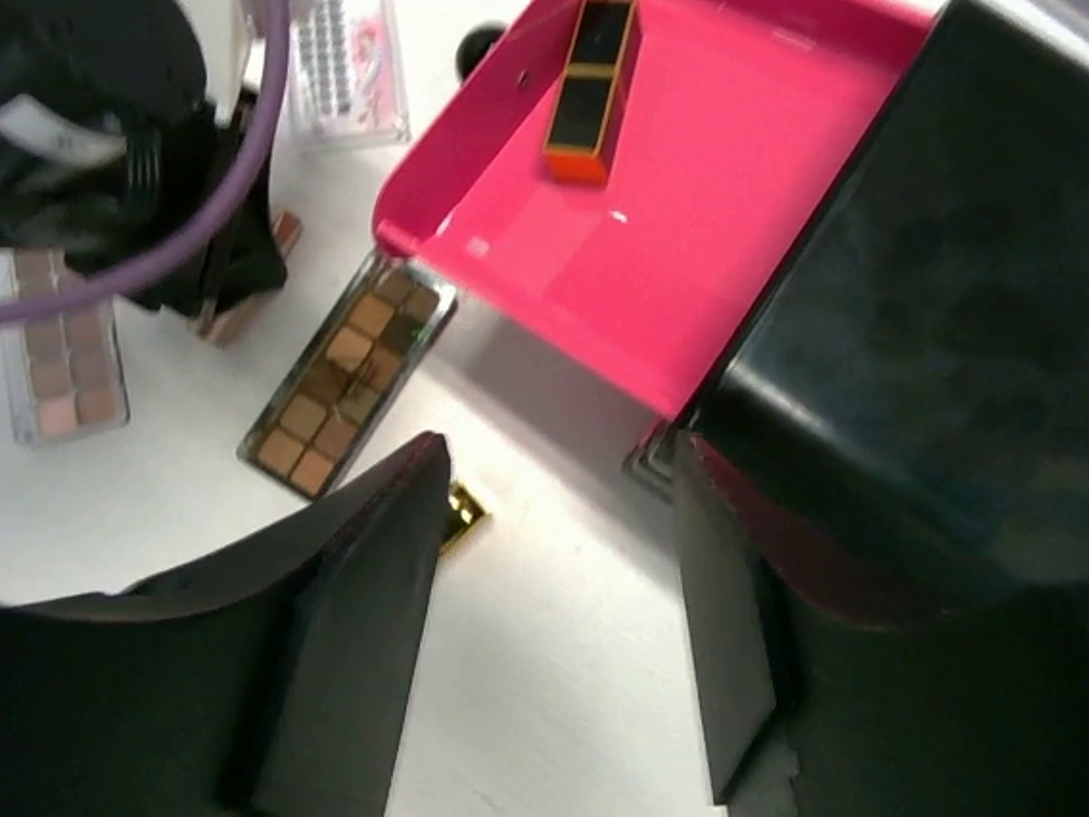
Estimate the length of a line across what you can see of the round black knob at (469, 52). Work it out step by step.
True size ≈ 2.3 cm
Endpoints: (457, 69), (493, 24)
Size in the image = √((493 − 457)² + (69 − 24)²) = 58 px
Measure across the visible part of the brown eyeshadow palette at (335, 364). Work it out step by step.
True size ≈ 5.3 cm
Endpoints: (307, 345), (389, 401)
Size in the image = √((389 − 307)² + (401 − 345)²) = 99 px
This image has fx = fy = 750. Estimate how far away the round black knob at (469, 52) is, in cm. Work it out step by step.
Depth = focal length × true size / size in the image = 750 × 2.3 / 58 = 29.7 cm
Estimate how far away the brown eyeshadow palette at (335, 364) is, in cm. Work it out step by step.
Depth = focal length × true size / size in the image = 750 × 5.3 / 99 = 40.2 cm
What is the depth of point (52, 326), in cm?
38.9
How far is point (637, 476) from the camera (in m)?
0.376
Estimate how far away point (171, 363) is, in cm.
39.2
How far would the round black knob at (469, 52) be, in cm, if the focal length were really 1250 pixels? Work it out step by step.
Depth = focal length × true size / size in the image = 1250 × 2.3 / 58 = 49.6 cm
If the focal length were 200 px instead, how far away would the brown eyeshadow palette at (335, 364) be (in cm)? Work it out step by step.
Depth = focal length × true size / size in the image = 200 × 5.3 / 99 = 10.7 cm
